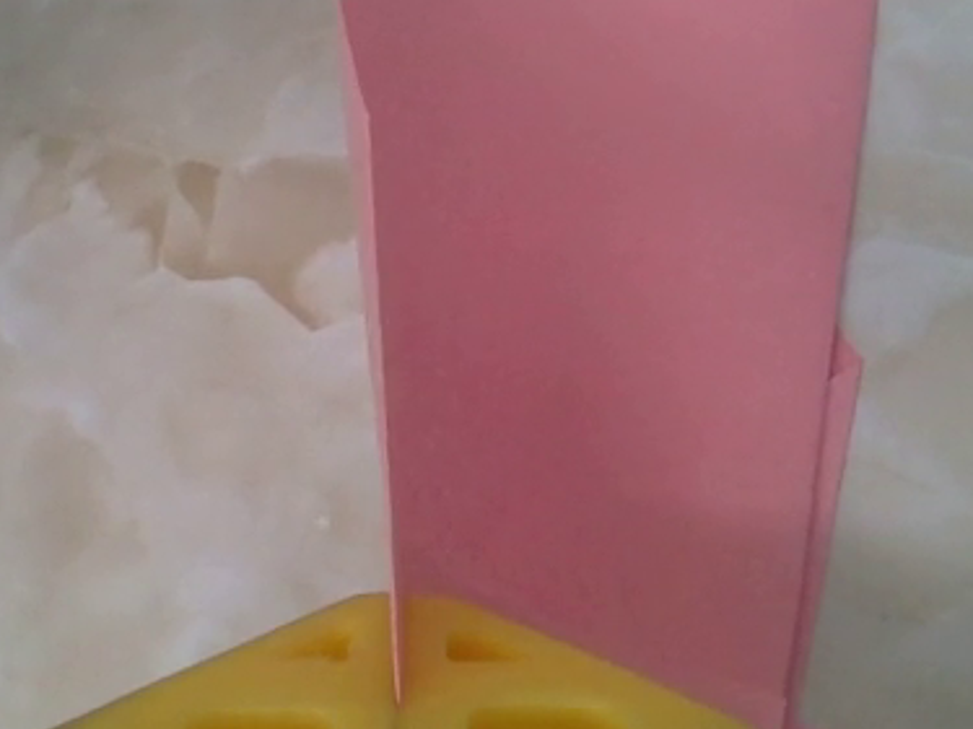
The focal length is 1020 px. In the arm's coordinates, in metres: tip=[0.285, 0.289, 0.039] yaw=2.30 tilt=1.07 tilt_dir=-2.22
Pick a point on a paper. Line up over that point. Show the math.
Paper: at (608, 330)
Where the gripper would land: (491, 705)
Offset right in the picture ≈ 0.019 m
Offset up in the picture ≈ 0.044 m
Picture right, in the arm's axes = (cos(yaw), sin(yaw)) = (cos(2.30), sin(2.30)) = (-0.666, 0.746)
Picture up, in the arm's axes = (-sin(yaw), cos(yaw)) = (-0.746, -0.666)
Move = offset right * picture right + offset up * picture up = 0.019 * (-0.666, 0.746) + 0.044 * (-0.746, -0.666) = (-0.045, -0.015) m
New position = tip + move = (0.285, 0.289) + (-0.045, -0.015) = (0.240, 0.274) m
Length of the move = sqrt((-0.045)^2 + (-0.015)^2) = 0.047 m
Lined up before the move (within 0.02 m)? 0.047 >= 0.02, so no
